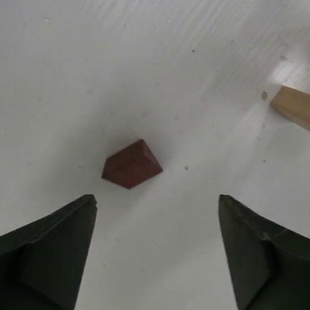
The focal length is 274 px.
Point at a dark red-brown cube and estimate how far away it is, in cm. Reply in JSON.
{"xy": [131, 163], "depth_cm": 16.3}
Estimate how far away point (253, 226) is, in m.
0.10
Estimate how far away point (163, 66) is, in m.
0.16
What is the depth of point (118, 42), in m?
0.15
